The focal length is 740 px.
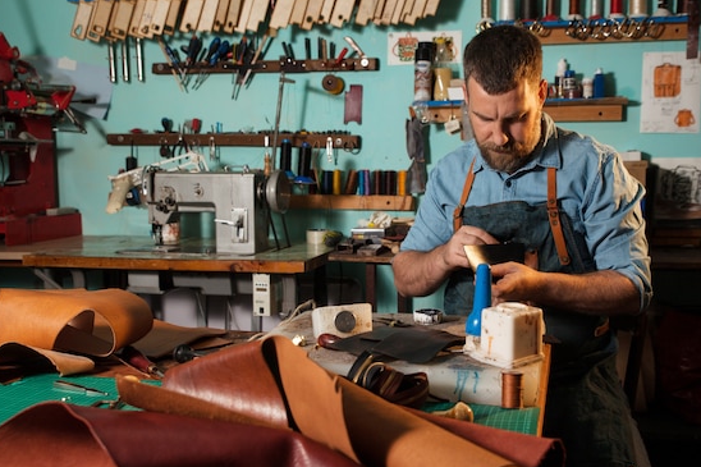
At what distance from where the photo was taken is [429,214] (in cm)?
253

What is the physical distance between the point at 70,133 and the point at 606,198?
12.4 feet

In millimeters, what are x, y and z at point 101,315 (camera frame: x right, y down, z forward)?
(-600, 198, 1784)

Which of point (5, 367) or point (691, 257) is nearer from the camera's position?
point (5, 367)

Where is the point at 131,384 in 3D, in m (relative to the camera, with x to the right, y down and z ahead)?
(-0.36, 0.25, 1.21)

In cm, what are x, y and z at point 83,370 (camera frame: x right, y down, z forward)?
(-62, 32, 172)

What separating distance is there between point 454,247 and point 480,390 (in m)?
0.72

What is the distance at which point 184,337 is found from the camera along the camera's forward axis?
2.09 metres

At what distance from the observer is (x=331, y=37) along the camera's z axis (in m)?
4.46

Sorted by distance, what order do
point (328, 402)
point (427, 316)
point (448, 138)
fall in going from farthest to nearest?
point (448, 138) → point (427, 316) → point (328, 402)

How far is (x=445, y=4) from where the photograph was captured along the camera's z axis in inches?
169

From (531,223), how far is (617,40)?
2.23 metres

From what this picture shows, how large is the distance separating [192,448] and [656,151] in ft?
12.2

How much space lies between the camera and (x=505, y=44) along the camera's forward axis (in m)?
2.19

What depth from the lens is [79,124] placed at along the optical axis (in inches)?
179

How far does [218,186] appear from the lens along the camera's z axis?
366 centimetres

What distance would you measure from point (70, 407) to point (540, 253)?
1.59m

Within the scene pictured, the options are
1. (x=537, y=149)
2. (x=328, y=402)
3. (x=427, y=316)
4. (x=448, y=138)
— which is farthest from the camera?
(x=448, y=138)

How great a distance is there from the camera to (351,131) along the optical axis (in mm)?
4480

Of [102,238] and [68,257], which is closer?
[68,257]

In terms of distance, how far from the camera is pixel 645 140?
4.11 metres

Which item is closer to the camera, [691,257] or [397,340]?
[397,340]

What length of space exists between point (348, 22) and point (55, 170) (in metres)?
2.18
